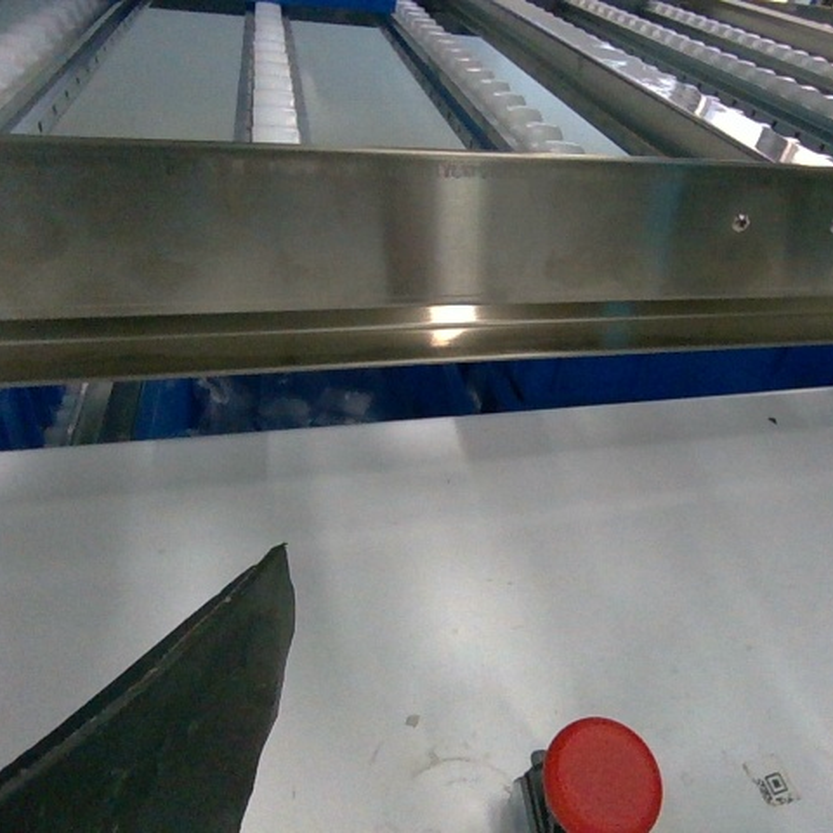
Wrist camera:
At what distance from the camera does the red button at <603, 780> appear? Round it. Reply in plain English.
The red button at <603, 780> lies at roughly 8 in from the camera.
The red button at <603, 780>, left of the hand or right of it? Reply in plain English.
The lateral correction needed for the red button at <603, 780> is to the right.
To point directly at the red button at <603, 780>, which way does the arm need to shift in the wrist camera view, upward or downward? Reply in plain English.
For the jaws to point directly at the red button at <603, 780>, the camera frame direction is down.
